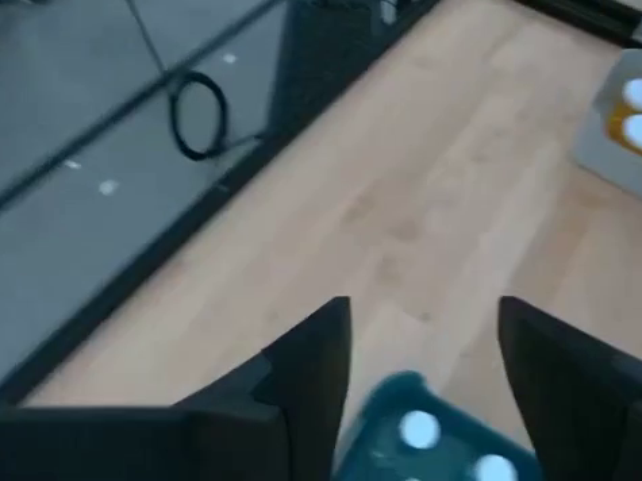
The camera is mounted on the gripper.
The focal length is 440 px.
lens-to-round white cap at (418, 426) distance (mm): 329
estimated width of the round white cap at (418, 426) (mm): 30
